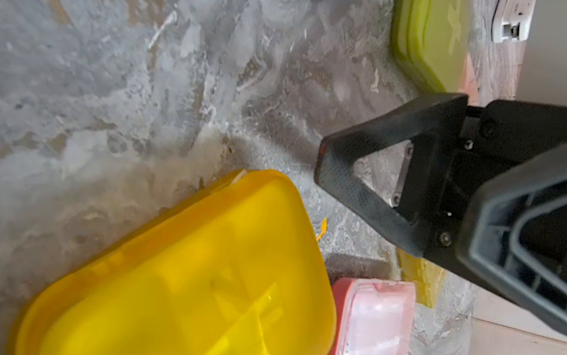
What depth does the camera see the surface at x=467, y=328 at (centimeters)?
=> 58.6 centimeters
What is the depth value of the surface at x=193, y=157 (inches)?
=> 5.2 inches
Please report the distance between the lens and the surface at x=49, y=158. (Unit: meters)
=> 0.095 meters
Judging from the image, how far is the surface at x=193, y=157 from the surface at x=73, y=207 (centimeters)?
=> 4.1 centimeters
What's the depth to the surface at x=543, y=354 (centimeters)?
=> 65.9 centimeters
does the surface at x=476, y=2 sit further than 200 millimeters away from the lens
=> yes
